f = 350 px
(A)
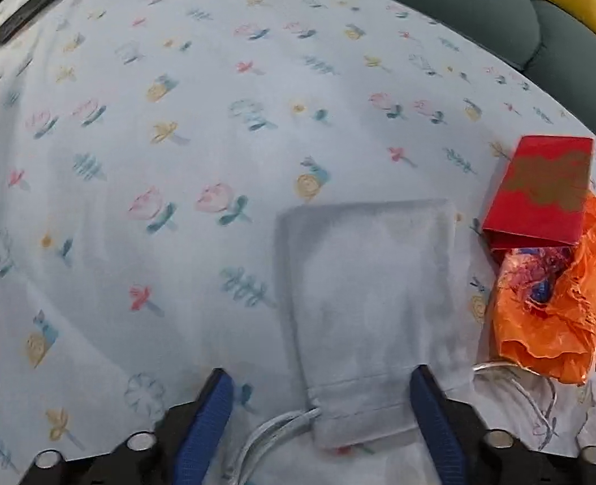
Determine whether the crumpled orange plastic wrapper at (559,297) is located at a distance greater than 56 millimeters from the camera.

yes

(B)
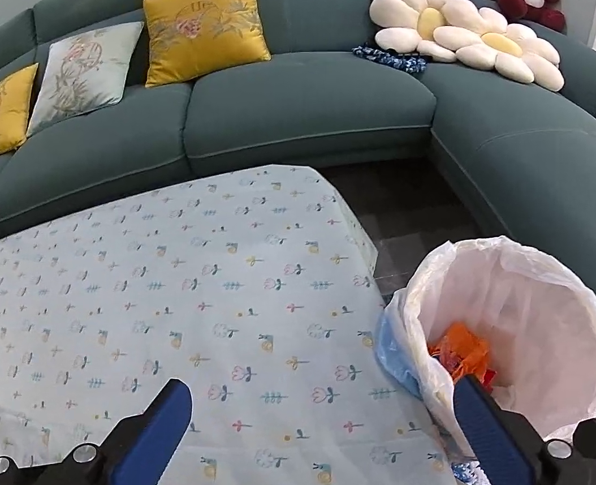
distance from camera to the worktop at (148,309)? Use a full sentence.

From where the picture was taken, the worktop at (148,309) is about 366 millimeters away.

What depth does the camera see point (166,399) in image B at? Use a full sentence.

The z-distance from the camera to point (166,399) in image B is 96 millimeters.

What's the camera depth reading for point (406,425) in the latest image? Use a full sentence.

By my estimate, point (406,425) in the latest image is 258 millimeters from the camera.

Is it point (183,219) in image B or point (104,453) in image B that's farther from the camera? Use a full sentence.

Looking at point (183,219) in image B and point (104,453) in image B, the one further back is point (183,219) in image B.

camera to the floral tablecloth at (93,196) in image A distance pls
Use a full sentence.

In camera coordinates, the floral tablecloth at (93,196) in image A has a depth of 137 millimeters.

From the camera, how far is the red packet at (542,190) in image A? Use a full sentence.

The distance from the camera to the red packet at (542,190) in image A comes out to 148 millimeters.

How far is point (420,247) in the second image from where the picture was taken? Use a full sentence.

Point (420,247) in the second image lies at roughly 999 millimeters from the camera.

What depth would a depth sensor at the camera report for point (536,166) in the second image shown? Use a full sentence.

The range from the camera to point (536,166) in the second image shown is 603 millimeters.

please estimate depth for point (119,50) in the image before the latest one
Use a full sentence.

Point (119,50) in the image before the latest one has a depth from the camera of 175 millimeters.

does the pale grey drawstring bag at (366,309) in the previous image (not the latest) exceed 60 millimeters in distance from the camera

yes

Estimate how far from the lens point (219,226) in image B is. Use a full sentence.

In camera coordinates, point (219,226) in image B has a depth of 453 millimeters.

